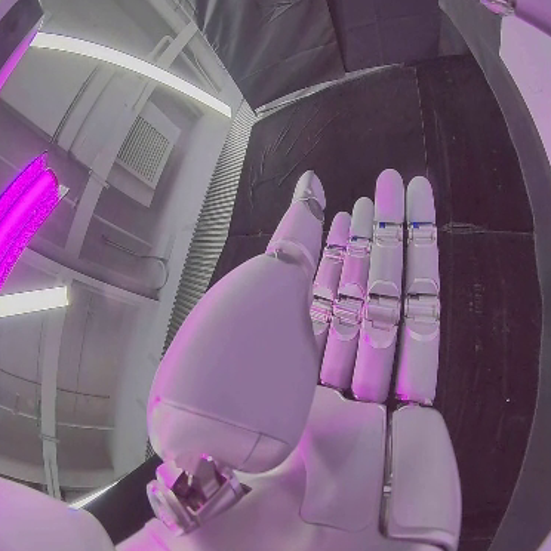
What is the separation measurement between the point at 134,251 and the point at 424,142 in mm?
2139

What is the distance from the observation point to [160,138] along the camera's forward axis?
1729 millimetres

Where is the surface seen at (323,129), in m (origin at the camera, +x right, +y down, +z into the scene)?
(0.249, -0.610, 0.922)

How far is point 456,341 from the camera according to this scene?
0.426 m

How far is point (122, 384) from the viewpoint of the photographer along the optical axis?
52.10 inches

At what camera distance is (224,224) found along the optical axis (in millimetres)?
1222

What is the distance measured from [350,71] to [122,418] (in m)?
2.620

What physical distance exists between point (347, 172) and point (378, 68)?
0.623 meters

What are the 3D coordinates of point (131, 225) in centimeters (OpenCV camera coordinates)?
(-133.7, -35.8, 156.0)

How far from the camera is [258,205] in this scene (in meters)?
1.069

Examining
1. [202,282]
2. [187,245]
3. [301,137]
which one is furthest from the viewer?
[187,245]

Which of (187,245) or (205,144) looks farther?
(205,144)

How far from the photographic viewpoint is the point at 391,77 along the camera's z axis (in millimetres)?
732

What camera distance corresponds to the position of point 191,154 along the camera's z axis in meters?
1.875

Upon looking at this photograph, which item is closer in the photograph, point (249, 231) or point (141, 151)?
point (249, 231)

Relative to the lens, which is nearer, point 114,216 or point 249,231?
point 249,231

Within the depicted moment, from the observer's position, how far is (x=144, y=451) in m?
1.102

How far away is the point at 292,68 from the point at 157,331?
1.761 m

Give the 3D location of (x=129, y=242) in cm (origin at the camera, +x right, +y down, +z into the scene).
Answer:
(-132.8, -23.4, 154.1)

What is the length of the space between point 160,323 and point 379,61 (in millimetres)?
2049

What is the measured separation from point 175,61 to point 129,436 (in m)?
3.006

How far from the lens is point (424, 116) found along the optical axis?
0.598 m

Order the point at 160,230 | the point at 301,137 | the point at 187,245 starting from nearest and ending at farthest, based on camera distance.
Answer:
1. the point at 301,137
2. the point at 187,245
3. the point at 160,230
